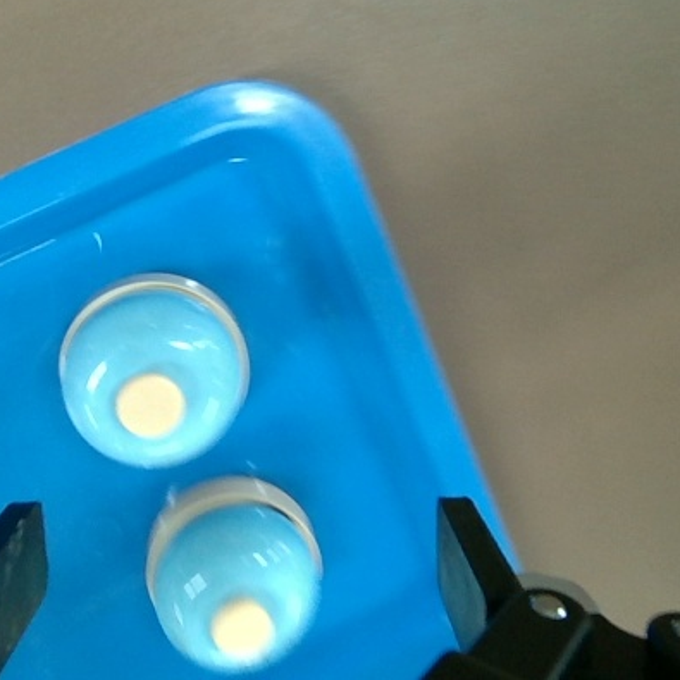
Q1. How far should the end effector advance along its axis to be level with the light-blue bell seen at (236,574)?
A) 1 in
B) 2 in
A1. B

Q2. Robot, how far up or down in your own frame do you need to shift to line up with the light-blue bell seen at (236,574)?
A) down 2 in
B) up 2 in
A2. A

